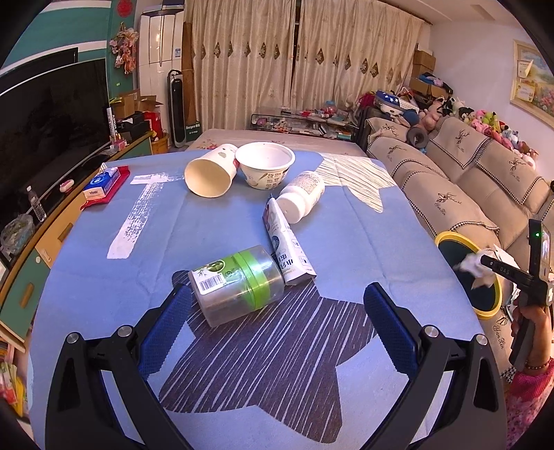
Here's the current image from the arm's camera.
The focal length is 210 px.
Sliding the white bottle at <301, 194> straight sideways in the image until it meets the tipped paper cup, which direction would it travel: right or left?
left
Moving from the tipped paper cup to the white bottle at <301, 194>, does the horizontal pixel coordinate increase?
yes
